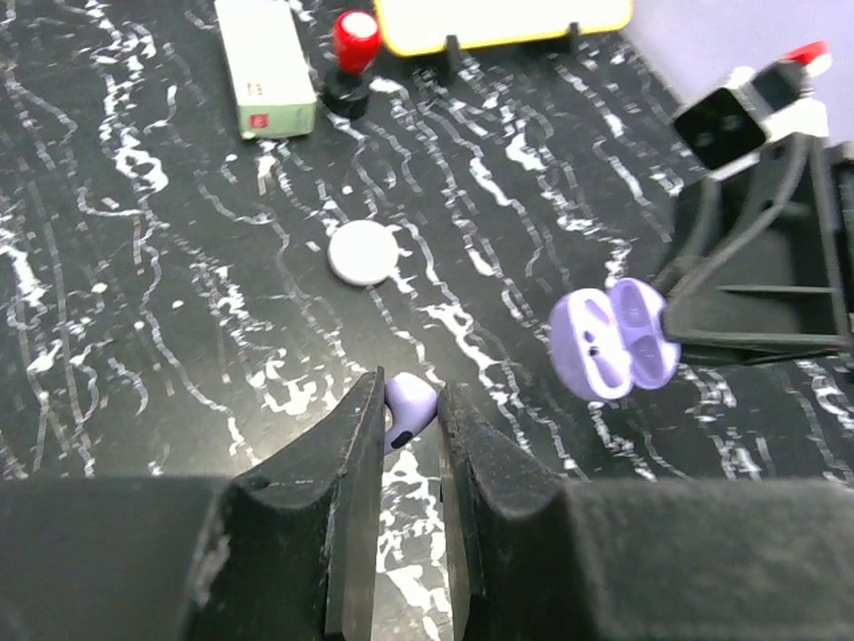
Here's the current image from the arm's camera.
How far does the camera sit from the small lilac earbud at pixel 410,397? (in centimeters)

Estimated at 13.9 cm.

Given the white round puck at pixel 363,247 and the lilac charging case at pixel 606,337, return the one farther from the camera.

The white round puck is more distant.

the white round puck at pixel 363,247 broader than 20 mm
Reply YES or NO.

YES

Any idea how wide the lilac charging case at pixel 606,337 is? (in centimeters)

I'd estimate 4.7 cm.

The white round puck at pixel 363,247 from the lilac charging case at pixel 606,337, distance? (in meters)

Just about 0.208 m.

